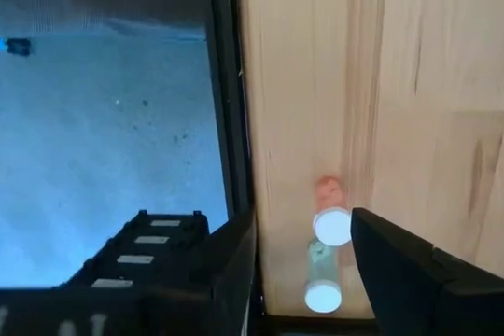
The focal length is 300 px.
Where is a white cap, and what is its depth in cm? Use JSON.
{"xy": [322, 293], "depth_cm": 21.5}
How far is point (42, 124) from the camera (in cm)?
116.5
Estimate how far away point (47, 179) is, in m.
1.258
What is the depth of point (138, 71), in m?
1.046
